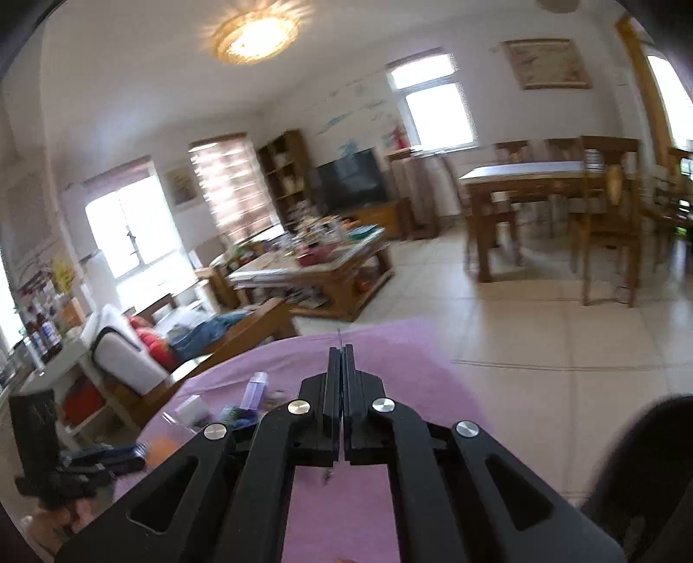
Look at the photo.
- Which is the more distant of point (415,279) and point (493,276)?
- point (415,279)
- I want to know how far point (324,102) is from the camera. Use feet. No need to be exact.
- 10 ft
- Could you estimate how far point (474,273) is from the camera (feet)? No need to be exact.
- 6 ft
- Checking: how far is point (392,65) from my camera right now (feet)? No need to be exact.
- 8 ft
- Need depth of point (143,140) from the camera. Use feet. No need to be exact.
- 8 ft
- I want to know how far point (128,296) is from the camera. Use feet. No need to be exact.
- 8 ft
- what's the real distance point (392,65) to point (493,276)
Use feet. No need to be exact.
- 9 ft
